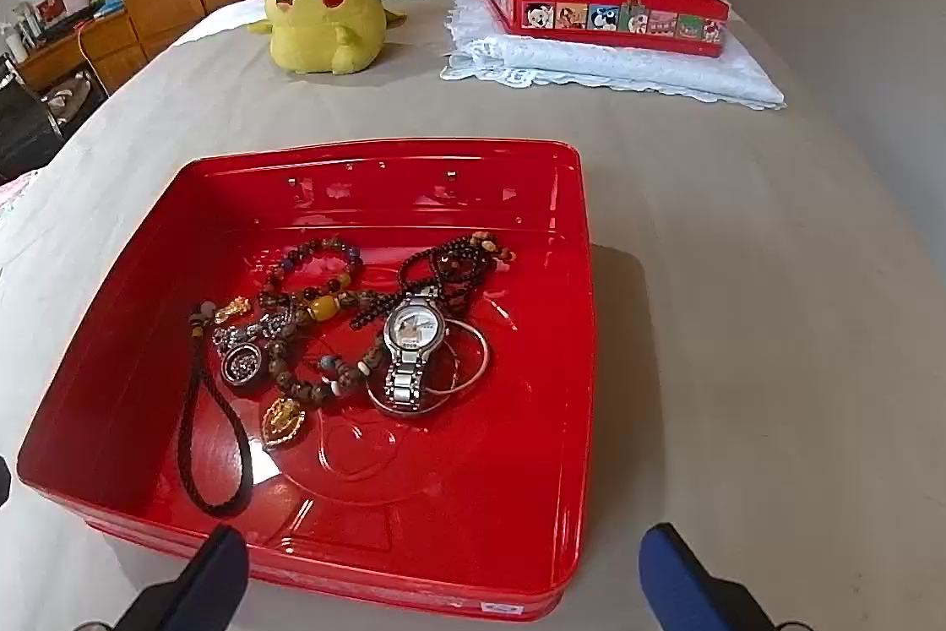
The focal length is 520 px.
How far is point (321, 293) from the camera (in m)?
0.291
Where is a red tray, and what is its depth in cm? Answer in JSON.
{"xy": [459, 508], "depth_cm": 22.9}
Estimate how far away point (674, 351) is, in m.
0.258
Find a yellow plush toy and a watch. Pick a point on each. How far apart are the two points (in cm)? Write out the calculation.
Yellow plush toy: pixel (328, 20), depth ≈ 39.7 cm
Watch: pixel (412, 333), depth ≈ 25.2 cm
Difference across the image ≈ 34.5 cm
Depth difference = 39.7 − 25.2 = 14.5 cm
Distance = √(difference across the image² + depth difference²) = √(34.5² + 14.5²) = 37.4 cm
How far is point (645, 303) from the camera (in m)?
0.276
